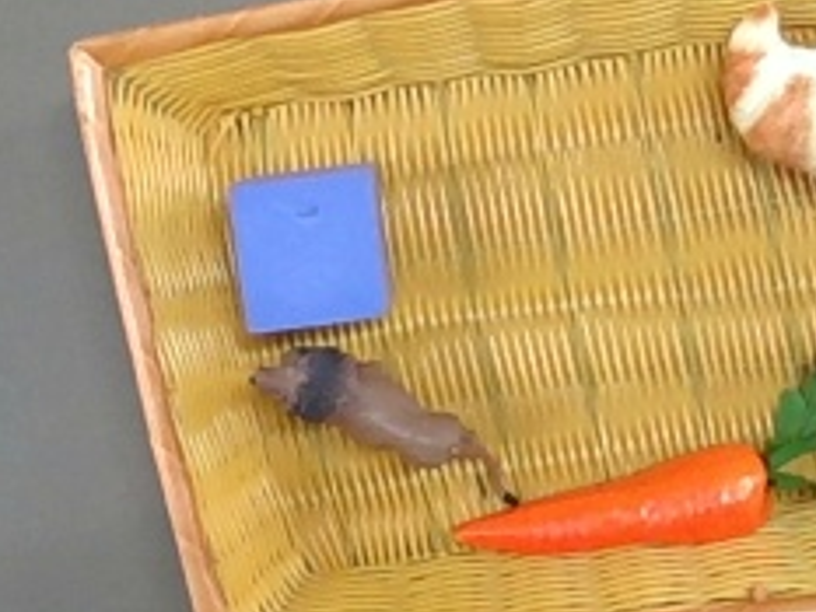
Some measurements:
1. Which of the two, the yellow basket at column 614, row 285 or the purple cube at column 302, row 229, is wider in reality?
The yellow basket.
2. In the picture, would the purple cube at column 302, row 229 be moved right or left to get to the yellow basket at column 614, row 285?
Right.
